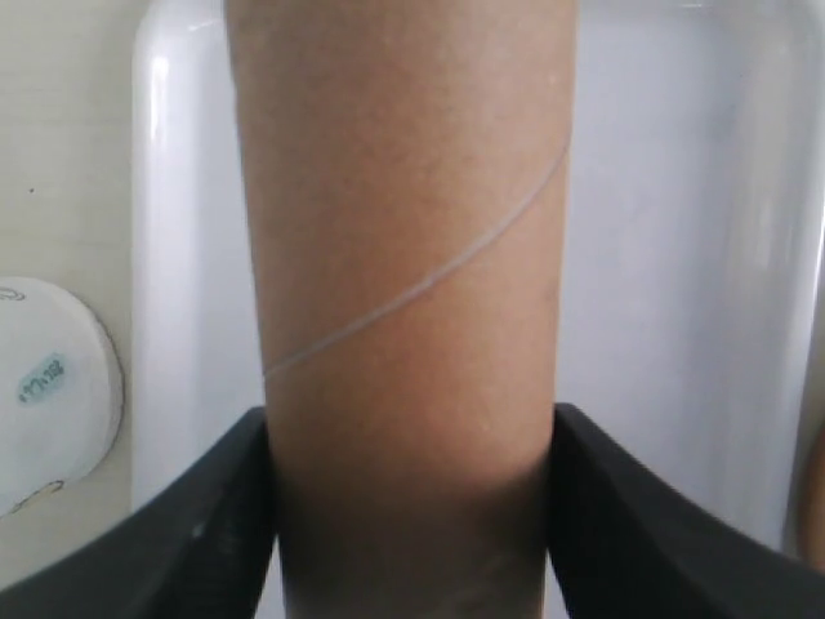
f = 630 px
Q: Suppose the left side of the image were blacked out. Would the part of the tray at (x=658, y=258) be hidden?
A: no
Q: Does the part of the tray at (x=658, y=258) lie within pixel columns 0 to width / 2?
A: no
